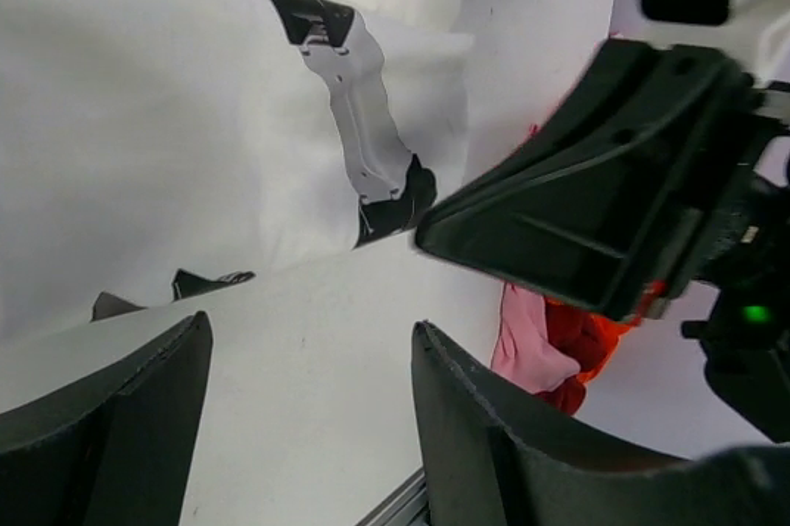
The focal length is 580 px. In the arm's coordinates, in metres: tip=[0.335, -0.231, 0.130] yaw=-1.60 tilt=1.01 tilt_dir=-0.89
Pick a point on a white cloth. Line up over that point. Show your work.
White cloth: pixel (120, 125)
Where the gripper would land: (125, 264)
Gap right in the picture ≈ 0.000 m
Gap up in the picture ≈ 0.048 m
Picture right, in the arm's axes = (cos(yaw), sin(yaw)) = (cos(-1.60), sin(-1.60)) = (-0.029, -1.000)
Picture up, in the arm's axes = (-sin(yaw), cos(yaw)) = (1.000, -0.029)
Move = gap right × picture right + gap up × picture up = 0.000 × (-0.029, -1.000) + 0.048 × (1.000, -0.029) = (0.048, -0.001) m
New position = tip + move = (0.335, -0.231) + (0.048, -0.001) = (0.383, -0.232) m
Distance to move = √(0.048² + (-0.001)²) = 0.048 m
Lined up already (within 0.02 m)? 0.048 ≥ 0.02, so no
